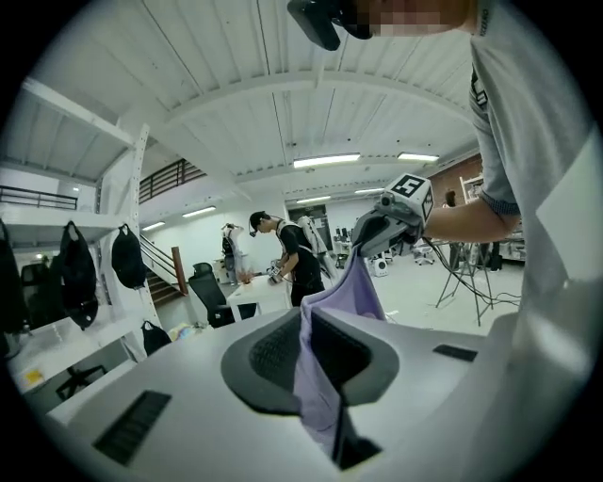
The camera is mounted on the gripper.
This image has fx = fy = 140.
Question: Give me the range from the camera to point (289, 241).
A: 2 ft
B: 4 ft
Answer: B

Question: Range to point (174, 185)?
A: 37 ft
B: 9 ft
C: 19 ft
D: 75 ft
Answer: B

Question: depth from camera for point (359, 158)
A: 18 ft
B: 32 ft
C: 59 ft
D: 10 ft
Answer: D

